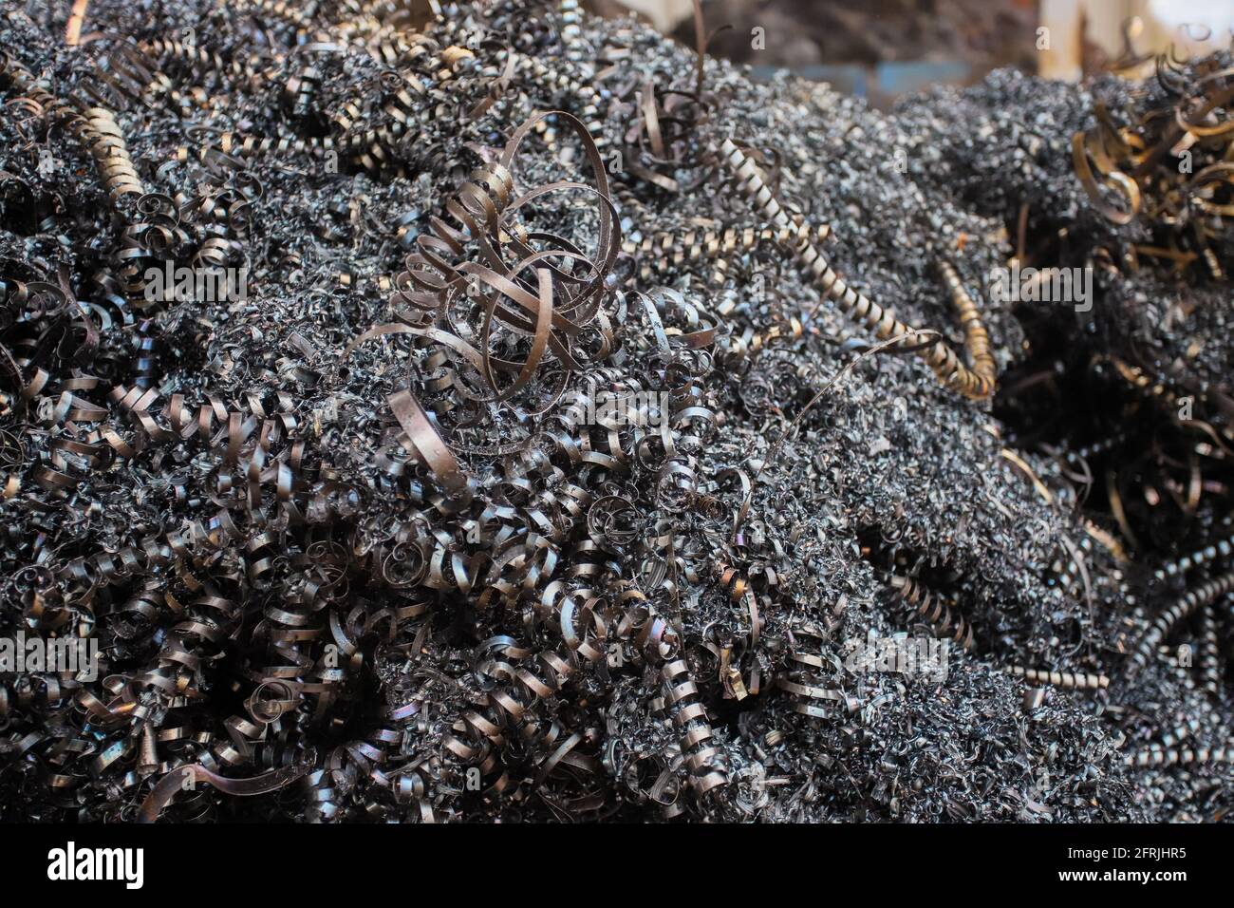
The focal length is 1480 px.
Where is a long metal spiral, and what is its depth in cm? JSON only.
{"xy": [864, 304], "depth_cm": 91.6}
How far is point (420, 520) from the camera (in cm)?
72.5
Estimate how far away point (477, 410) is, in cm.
74.0
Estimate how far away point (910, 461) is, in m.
0.871
